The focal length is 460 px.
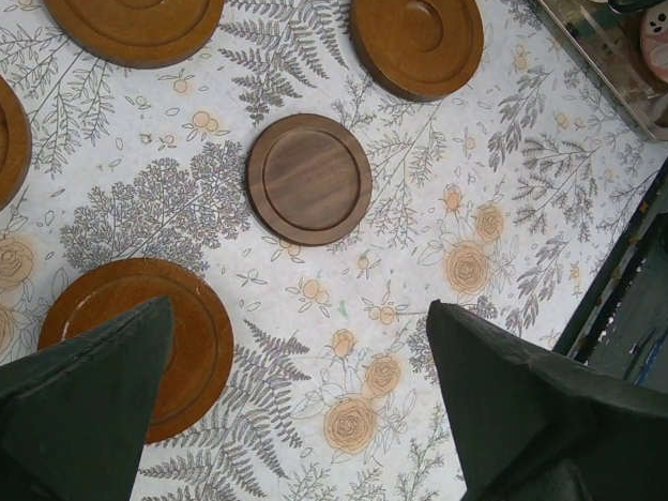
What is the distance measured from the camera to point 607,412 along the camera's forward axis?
68 millimetres

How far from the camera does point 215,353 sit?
0.28m

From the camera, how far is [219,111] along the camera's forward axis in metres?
0.30

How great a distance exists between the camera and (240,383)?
294mm

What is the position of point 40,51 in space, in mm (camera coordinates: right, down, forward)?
(-172, -116, 259)

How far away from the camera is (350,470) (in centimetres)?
32.0

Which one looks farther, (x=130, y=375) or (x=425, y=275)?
(x=425, y=275)

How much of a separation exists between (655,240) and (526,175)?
0.16 m

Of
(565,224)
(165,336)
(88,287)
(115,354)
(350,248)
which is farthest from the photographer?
(565,224)

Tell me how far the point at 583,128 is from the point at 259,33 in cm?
29.2

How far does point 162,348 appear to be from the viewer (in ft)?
0.45

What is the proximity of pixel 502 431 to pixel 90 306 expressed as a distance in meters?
0.23

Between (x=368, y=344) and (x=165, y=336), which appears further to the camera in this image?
(x=368, y=344)

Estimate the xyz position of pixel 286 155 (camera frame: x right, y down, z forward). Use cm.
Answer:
(-3.2, -6.3, 30.6)

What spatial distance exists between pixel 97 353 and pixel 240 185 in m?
0.22

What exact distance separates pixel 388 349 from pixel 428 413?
6.0 centimetres

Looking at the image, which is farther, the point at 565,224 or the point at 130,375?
the point at 565,224

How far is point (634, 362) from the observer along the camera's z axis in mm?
423

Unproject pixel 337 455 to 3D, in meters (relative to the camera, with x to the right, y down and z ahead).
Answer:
(0.002, 0.142, 0.317)

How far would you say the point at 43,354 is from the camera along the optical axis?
9.0 cm

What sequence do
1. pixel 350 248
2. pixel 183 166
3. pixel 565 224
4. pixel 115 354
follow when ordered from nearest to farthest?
pixel 115 354
pixel 183 166
pixel 350 248
pixel 565 224

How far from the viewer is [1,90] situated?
0.793 feet

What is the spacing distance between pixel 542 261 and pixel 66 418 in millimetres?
382
